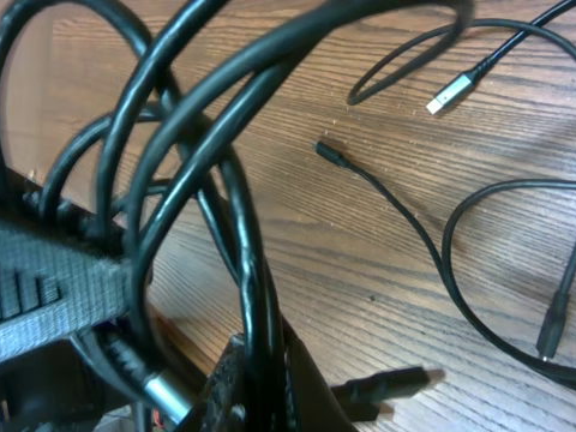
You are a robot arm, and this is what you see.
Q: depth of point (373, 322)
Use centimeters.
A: 28.5
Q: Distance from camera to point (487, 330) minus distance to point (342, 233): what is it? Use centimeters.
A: -6.8
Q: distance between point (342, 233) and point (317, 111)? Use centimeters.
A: 10.2
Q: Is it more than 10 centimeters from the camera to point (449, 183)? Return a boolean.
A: true
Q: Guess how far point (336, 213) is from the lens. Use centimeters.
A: 30.7
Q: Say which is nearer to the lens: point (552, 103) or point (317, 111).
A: point (552, 103)
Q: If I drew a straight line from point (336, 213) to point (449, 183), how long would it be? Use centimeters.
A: 8.8
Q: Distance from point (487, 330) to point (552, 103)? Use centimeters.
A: 13.4
